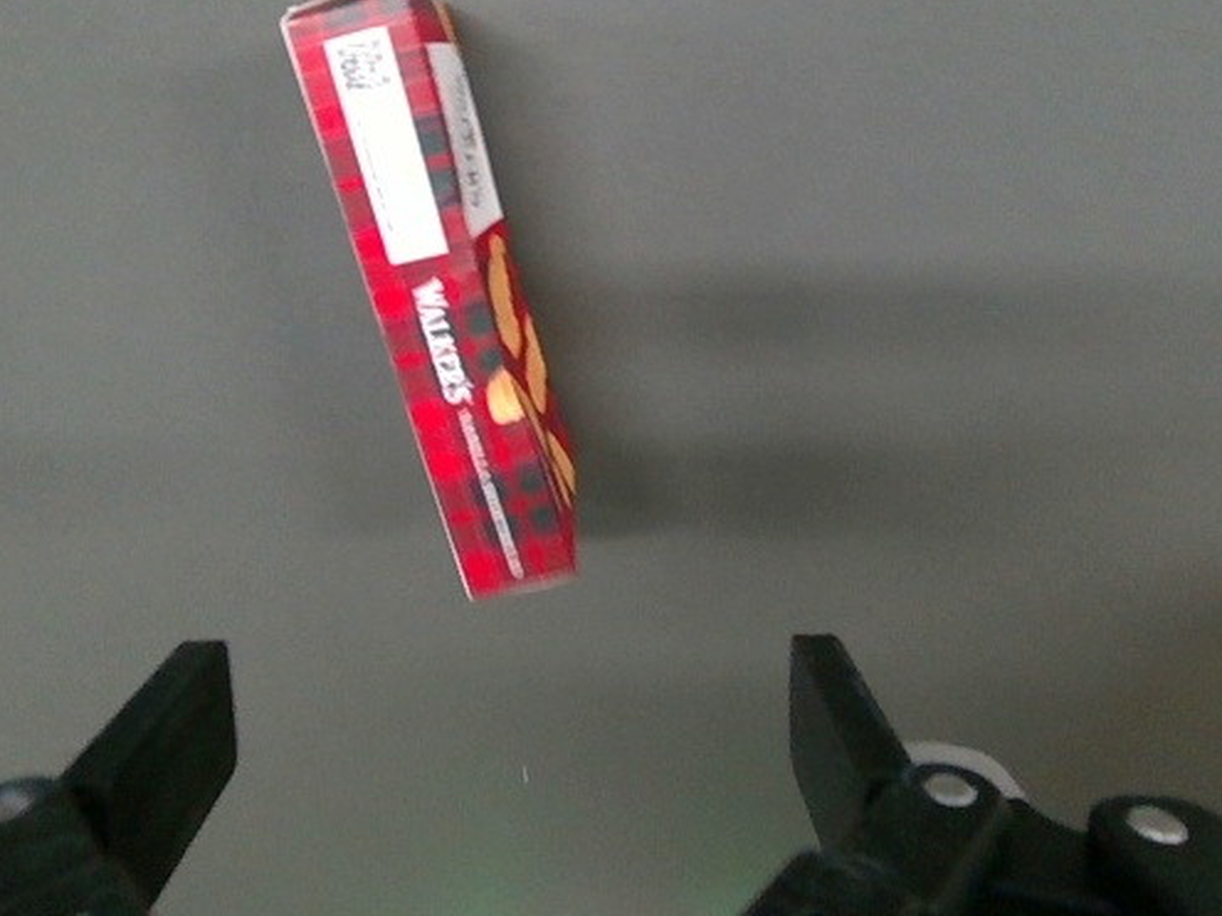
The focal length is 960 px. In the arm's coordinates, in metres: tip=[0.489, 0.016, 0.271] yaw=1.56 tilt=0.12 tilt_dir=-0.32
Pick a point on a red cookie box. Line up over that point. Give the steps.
Red cookie box: pixel (438, 290)
Spot straight below the gripper: (564, 286)
Error right in the picture: about -0.037 m
Error up in the picture: about 0.024 m
Picture right, in the arm's axes = (cos(yaw), sin(yaw)) = (cos(1.56), sin(1.56)) = (0.011, 1.000)
Picture up, in the arm's axes = (-sin(yaw), cos(yaw)) = (-1.000, 0.011)
Move = error right * picture right + error up * picture up = -0.037 * (0.011, 1.000) + 0.024 * (-1.000, 0.011) = (-0.024, -0.037) m
New position = tip + move = (0.489, 0.016) + (-0.024, -0.037) = (0.465, -0.021) m
Length of the move = sqrt((-0.024)^2 + (-0.037)^2) = 0.044 m
Lined up before moving (within 0.02 m)? 0.044 >= 0.02, so no
